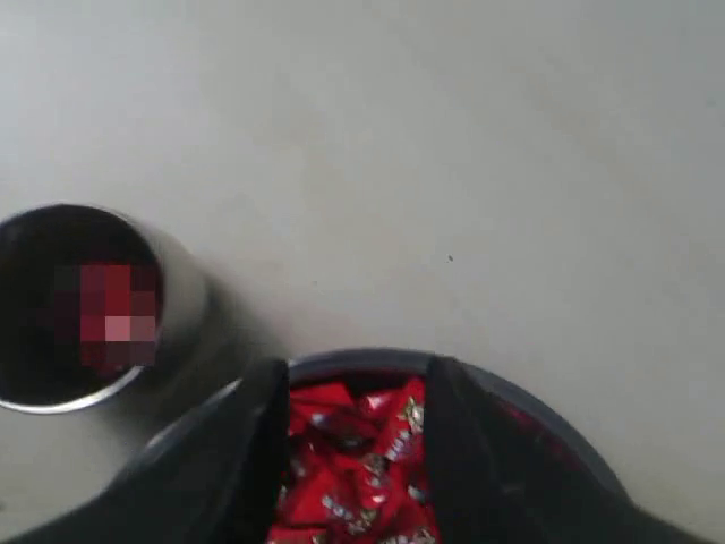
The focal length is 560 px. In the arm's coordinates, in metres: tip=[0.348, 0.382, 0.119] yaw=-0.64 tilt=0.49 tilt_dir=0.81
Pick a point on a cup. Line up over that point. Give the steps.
Cup: pixel (177, 282)
Where the gripper would land: (337, 363)
Offset right in the picture ≈ -0.056 m
Offset up in the picture ≈ 0.028 m
Picture right, in the arm's axes = (cos(yaw), sin(yaw)) = (cos(-0.64), sin(-0.64)) = (0.802, -0.597)
Picture up, in the arm's axes = (-sin(yaw), cos(yaw)) = (0.597, 0.802)
Move = offset right * picture right + offset up * picture up = -0.056 * (0.802, -0.597) + 0.028 * (0.597, 0.802) = (-0.028, 0.056) m
Target = tip + move = (0.348, 0.382) + (-0.028, 0.056) = (0.320, 0.438) m
Distance to move = sqrt((-0.028)^2 + 0.056^2) = 0.063 m
Lined up before the move (within 0.02 m)? 0.063 >= 0.02, so no
